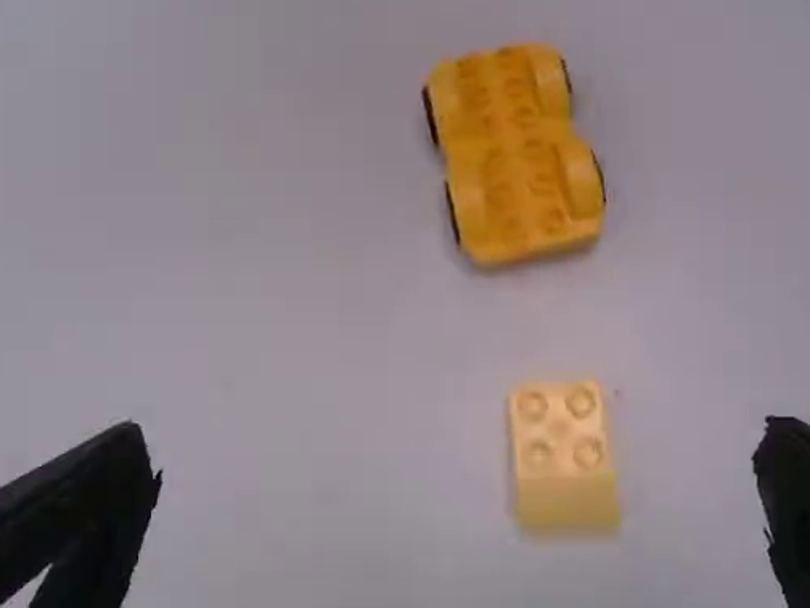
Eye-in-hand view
From this vantage point, how far off is the block?
Answer:
roughly 21 cm
Measure the block for me, longest side.
Answer:
roughly 5 cm
With the gripper opened to 6.1 cm, will the block fit between the fingers? Yes or no?
Answer:
yes
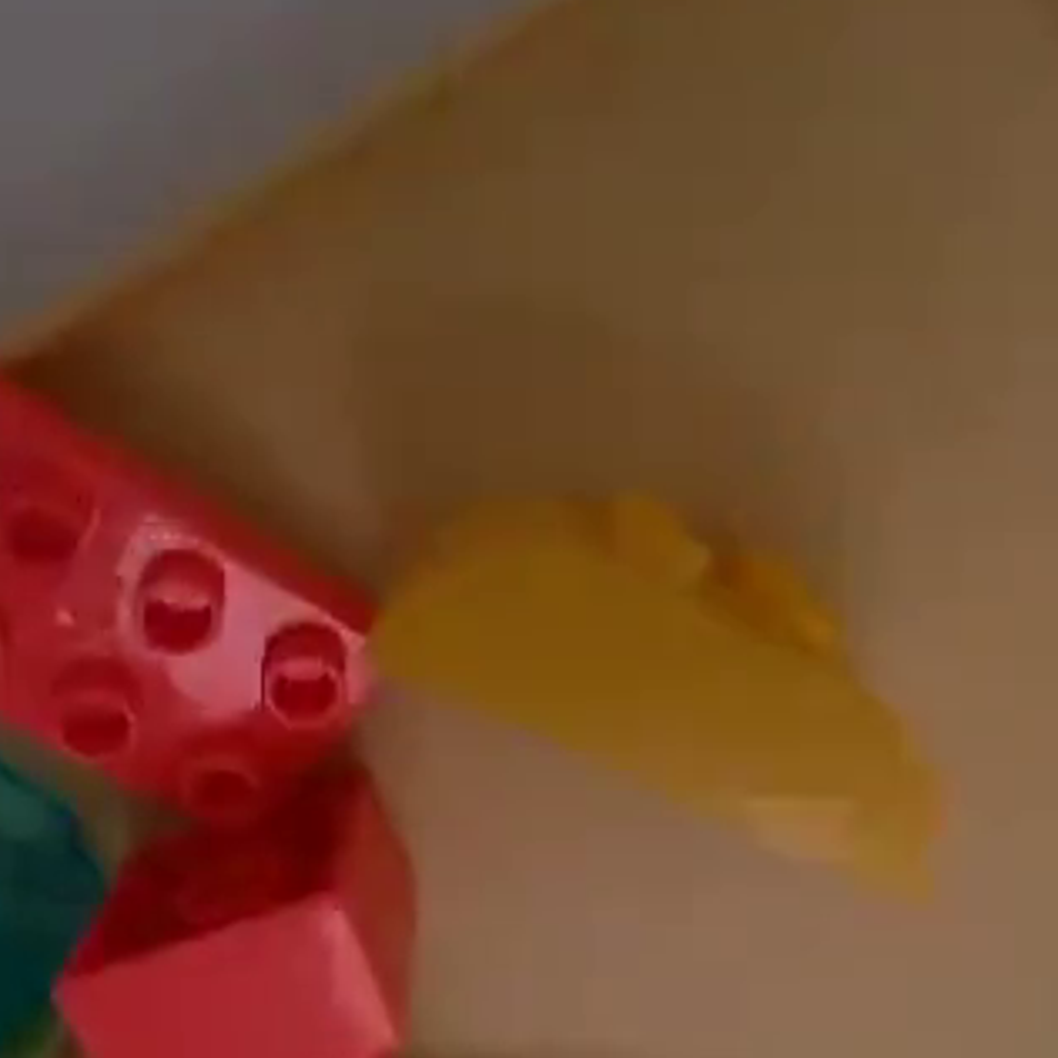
From this vantage point, how far off is the curved yellow block?
Answer:
roughly 13 cm
Measure the curved yellow block for me, longest side.
Answer:
roughly 6 cm
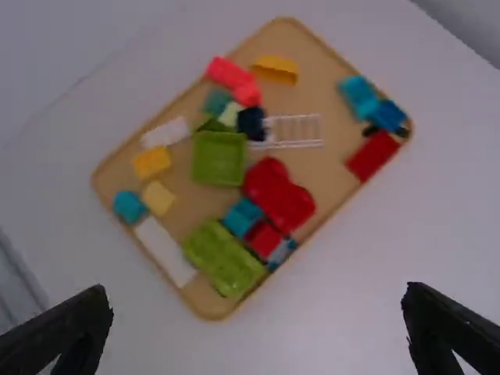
From this vantage point, how far off is the white plank?
Answer:
roughly 38 cm
Measure the white plank for me, longest side.
Answer:
roughly 10 cm
